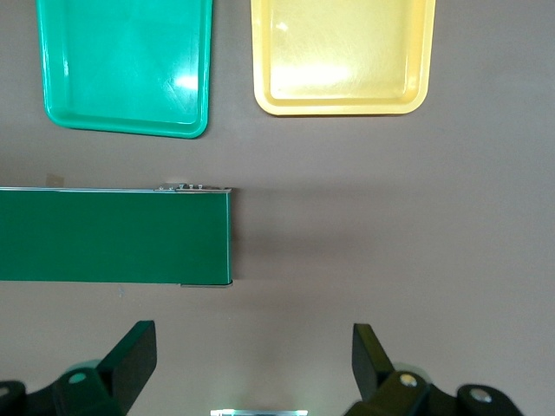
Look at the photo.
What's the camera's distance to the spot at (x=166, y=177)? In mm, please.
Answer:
566 millimeters
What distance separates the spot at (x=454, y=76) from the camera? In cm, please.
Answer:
52.7 centimeters
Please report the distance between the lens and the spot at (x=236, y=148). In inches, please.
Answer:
21.8 inches
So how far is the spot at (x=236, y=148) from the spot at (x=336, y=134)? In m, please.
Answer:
0.165 meters
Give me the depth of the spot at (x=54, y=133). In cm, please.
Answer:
54.9 centimeters
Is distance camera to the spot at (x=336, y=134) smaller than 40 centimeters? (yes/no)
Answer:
no
